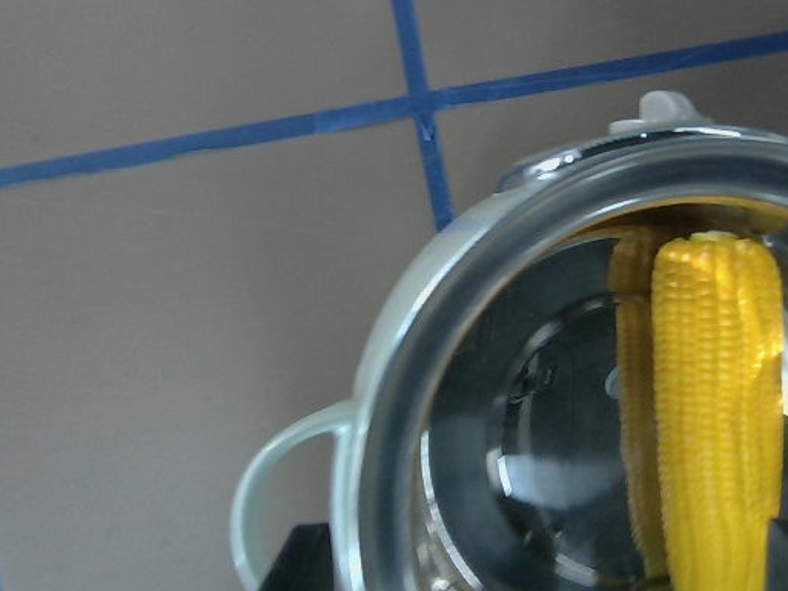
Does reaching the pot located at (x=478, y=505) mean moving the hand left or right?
Left
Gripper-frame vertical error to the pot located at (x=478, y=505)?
Down by 54 millimetres
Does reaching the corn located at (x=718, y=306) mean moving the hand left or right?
Right
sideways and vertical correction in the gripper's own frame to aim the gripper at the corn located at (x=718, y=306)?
Right by 73 millimetres / up by 37 millimetres
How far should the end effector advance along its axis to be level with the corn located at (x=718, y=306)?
109 millimetres
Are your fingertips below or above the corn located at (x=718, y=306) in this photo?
Below
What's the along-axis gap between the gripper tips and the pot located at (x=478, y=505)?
140 millimetres
